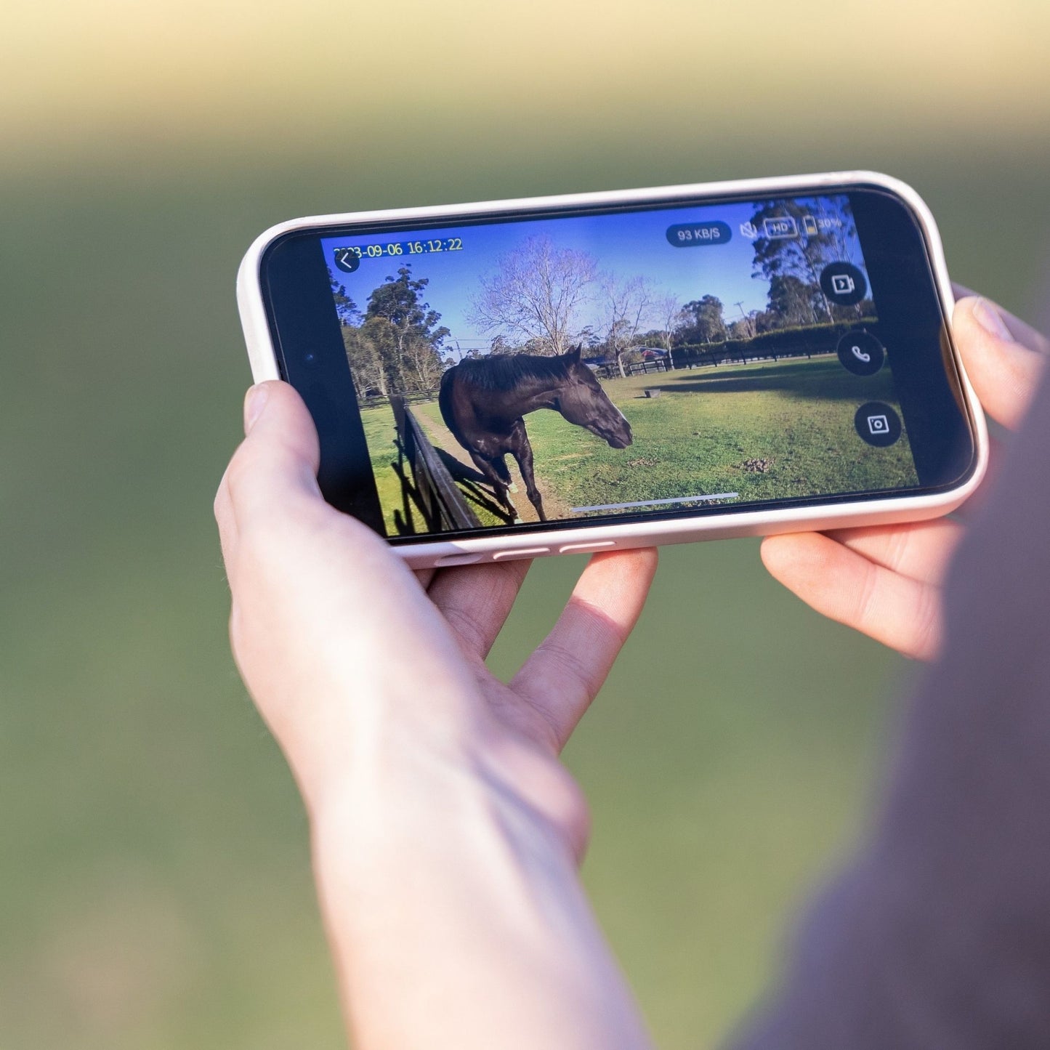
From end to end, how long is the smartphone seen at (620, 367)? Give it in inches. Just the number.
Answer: 5.7
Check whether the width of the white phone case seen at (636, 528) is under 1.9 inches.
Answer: No.
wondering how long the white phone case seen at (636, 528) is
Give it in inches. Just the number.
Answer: 5.9
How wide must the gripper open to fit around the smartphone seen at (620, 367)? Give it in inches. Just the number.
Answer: 2.8
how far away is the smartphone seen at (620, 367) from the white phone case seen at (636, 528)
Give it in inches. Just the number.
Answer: 1.4
